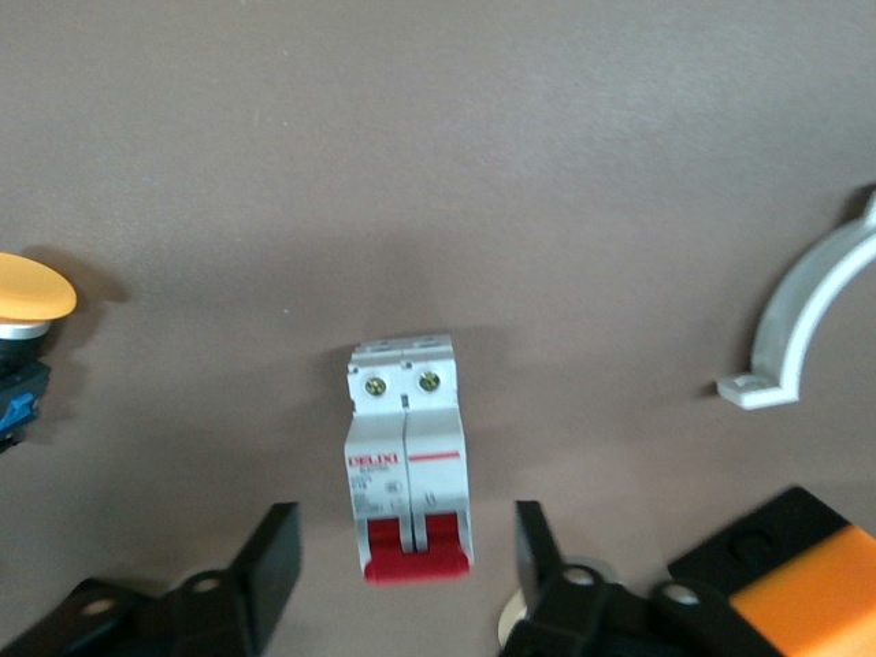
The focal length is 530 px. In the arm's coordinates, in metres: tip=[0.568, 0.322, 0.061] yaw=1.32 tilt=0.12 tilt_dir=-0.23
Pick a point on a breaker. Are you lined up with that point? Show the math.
Breaker: at (405, 456)
Where the gripper would land: (406, 523)
Error right in the picture ≈ 0.001 m
Error up in the picture ≈ 0.024 m
Picture right, in the arm's axes = (cos(yaw), sin(yaw)) = (cos(1.32), sin(1.32)) = (0.248, 0.969)
Picture up, in the arm's axes = (-sin(yaw), cos(yaw)) = (-0.969, 0.248)
Move = error right × picture right + error up × picture up = 0.001 × (0.248, 0.969) + 0.024 × (-0.969, 0.248) = (-0.023, 0.007) m
New position = tip + move = (0.568, 0.322) + (-0.023, 0.007) = (0.545, 0.329) m
Length of the move = √((-0.023)² + 0.007²) = 0.024 m
Lined up (within 0.02 m)? 0.024 ≥ 0.02, so no
